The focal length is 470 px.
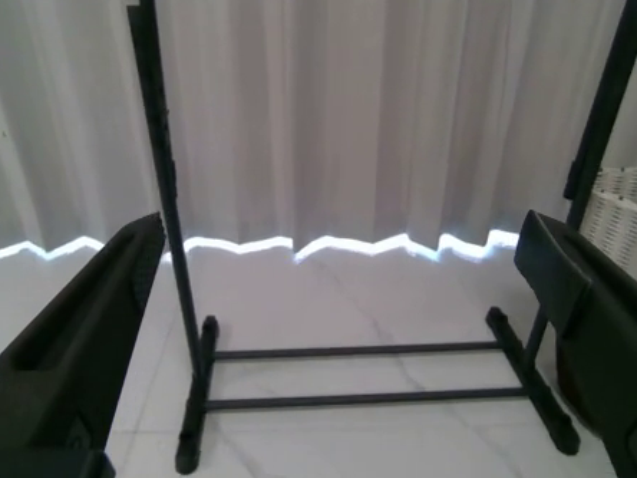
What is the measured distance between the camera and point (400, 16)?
1.22 m

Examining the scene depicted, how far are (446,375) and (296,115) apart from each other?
79.4cm

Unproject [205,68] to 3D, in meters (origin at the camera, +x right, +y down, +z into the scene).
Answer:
(-0.305, -0.464, 1.254)

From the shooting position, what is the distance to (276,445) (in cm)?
87.9

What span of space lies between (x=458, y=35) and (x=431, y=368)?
0.86 meters

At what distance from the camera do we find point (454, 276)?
4.538 feet

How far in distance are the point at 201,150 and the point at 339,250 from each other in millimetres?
521

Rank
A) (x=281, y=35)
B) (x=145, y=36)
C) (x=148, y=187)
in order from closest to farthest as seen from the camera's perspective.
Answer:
(x=145, y=36)
(x=281, y=35)
(x=148, y=187)

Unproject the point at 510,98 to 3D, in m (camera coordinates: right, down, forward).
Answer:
(0.543, -0.399, 1.334)

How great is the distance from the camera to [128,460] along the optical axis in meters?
0.84

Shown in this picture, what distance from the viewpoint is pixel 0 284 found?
126.3 centimetres

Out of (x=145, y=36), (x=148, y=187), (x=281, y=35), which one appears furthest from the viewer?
(x=148, y=187)

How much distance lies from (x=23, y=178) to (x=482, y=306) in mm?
1379

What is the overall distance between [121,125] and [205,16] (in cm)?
39.1

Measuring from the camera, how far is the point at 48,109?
1.29 m

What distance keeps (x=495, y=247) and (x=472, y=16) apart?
0.70 meters

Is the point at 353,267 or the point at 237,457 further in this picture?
the point at 353,267

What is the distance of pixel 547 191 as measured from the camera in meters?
1.51

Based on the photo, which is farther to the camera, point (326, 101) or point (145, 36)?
point (326, 101)

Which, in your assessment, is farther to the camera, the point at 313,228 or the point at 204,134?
the point at 313,228

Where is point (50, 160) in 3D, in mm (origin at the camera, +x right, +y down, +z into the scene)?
(-800, -237, 1366)

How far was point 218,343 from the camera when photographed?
111.3 cm

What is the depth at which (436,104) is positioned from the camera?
1.33 m
